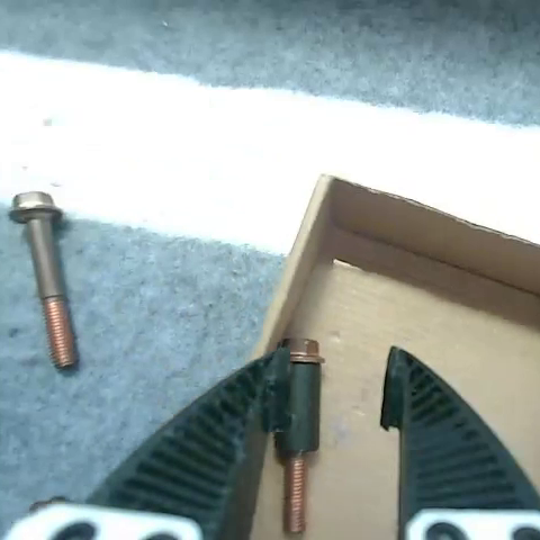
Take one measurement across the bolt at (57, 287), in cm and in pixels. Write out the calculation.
True size ≈ 6.7 cm
Edges: (29, 192), (76, 350)
Apparent size = √((76 - 29)² + (350 - 192)²) = 165 px
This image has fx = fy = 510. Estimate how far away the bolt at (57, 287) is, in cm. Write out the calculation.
Distance = focal length · true size / apparent size = 510 · 6.7 / 165 = 20.7 cm
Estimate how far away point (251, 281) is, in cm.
22.5
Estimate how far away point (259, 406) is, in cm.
10.8
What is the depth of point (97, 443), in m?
0.205
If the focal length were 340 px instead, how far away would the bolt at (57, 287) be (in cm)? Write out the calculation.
Distance = focal length · true size / apparent size = 340 · 6.7 / 165 = 13.8 cm
